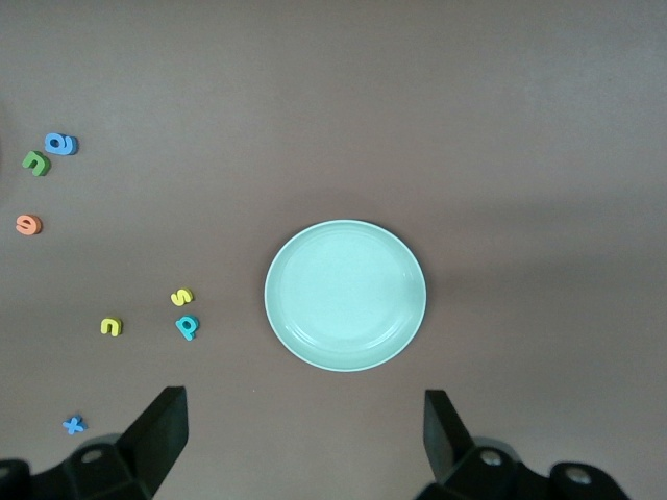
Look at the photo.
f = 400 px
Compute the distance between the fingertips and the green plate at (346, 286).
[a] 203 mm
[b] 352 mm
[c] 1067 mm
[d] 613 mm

b

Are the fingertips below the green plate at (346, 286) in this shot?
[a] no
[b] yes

b

